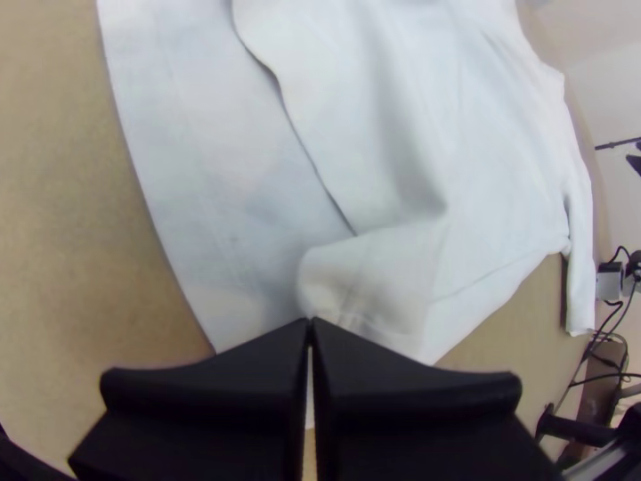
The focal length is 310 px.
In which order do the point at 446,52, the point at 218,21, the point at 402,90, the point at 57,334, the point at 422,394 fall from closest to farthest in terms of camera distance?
1. the point at 422,394
2. the point at 57,334
3. the point at 218,21
4. the point at 402,90
5. the point at 446,52

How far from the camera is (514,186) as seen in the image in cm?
22.8

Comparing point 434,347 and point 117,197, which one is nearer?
point 117,197

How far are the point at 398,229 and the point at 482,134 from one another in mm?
132

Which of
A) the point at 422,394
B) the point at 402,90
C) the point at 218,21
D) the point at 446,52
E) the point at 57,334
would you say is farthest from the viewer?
the point at 446,52

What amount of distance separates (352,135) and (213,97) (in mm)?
72

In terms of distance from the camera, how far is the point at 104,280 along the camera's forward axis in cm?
9.5

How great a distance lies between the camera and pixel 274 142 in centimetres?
13.2

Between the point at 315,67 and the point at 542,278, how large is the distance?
28.6 cm

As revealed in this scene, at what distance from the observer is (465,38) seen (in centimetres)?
22.7

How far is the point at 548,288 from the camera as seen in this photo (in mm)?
264

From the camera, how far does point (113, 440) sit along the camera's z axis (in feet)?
0.100

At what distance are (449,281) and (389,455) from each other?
15.2 cm

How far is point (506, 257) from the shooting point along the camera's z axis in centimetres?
20.6

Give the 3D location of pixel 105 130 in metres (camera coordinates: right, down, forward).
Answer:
(-0.087, -0.046, 0.097)

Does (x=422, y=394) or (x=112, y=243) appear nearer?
(x=422, y=394)

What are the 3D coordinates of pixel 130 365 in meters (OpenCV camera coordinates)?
(-0.074, 0.049, 0.096)

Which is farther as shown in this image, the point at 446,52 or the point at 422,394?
the point at 446,52

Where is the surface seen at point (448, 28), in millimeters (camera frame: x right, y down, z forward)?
(119, -194, 215)

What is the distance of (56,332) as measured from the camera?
3.24 inches

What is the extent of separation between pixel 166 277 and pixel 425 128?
0.524 ft

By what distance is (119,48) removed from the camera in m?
0.099

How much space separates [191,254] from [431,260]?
12.3 cm
